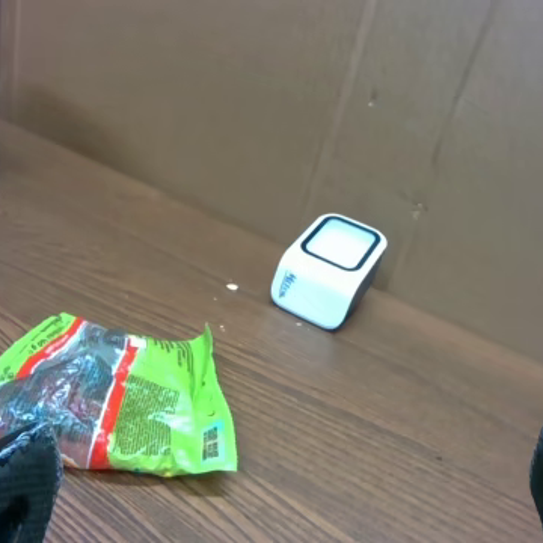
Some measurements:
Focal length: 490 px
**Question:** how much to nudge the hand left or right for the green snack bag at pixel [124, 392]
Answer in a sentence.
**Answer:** Relative to the jaws, the side-to-side position of the green snack bag at pixel [124, 392] is 11.0 centimetres to the left.

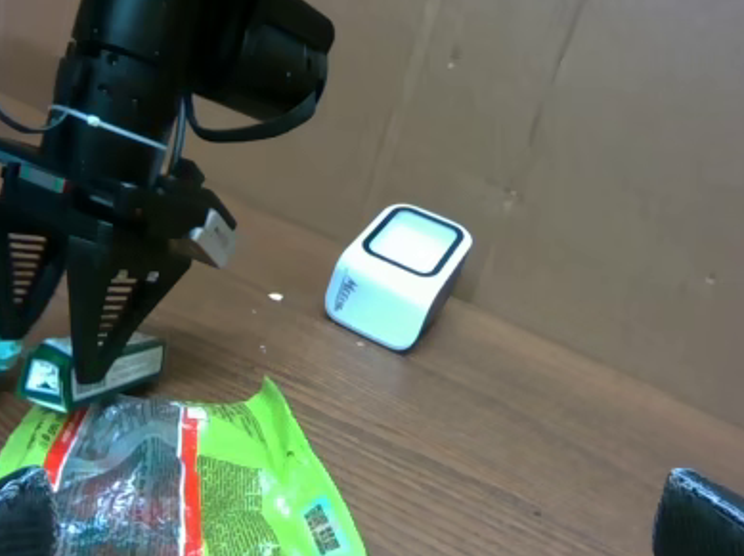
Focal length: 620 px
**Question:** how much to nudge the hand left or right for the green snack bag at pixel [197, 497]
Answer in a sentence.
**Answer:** Relative to the jaws, the side-to-side position of the green snack bag at pixel [197, 497] is 7.3 centimetres to the left.

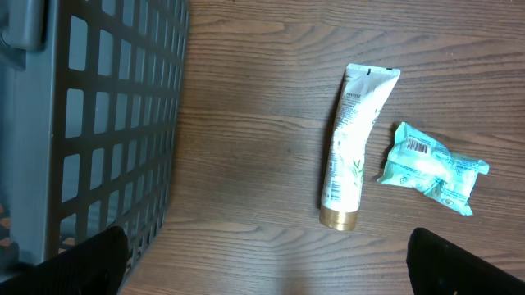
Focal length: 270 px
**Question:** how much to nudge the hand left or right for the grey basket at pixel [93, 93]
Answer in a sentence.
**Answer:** Relative to the jaws, the side-to-side position of the grey basket at pixel [93, 93] is 9.8 centimetres to the left.

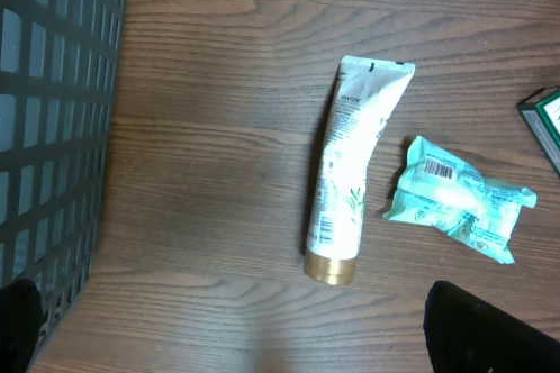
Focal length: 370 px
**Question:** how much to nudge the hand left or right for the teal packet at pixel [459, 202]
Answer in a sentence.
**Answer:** Relative to the jaws, the side-to-side position of the teal packet at pixel [459, 202] is 20.6 centimetres to the right.

